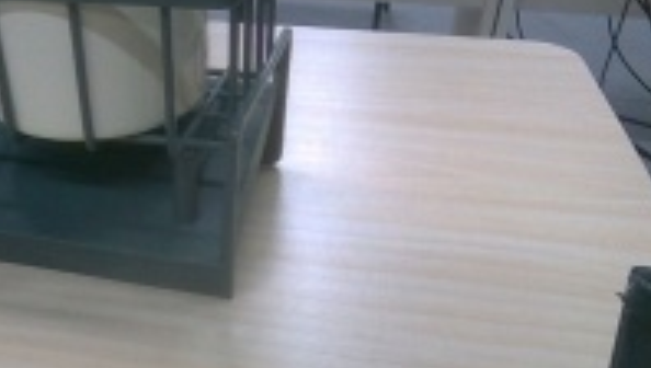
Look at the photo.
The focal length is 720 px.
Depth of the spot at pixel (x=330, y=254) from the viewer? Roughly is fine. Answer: 26 cm or so.
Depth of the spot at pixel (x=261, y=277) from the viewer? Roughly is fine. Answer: 25 cm or so.
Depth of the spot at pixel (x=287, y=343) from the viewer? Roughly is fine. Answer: 22 cm or so.
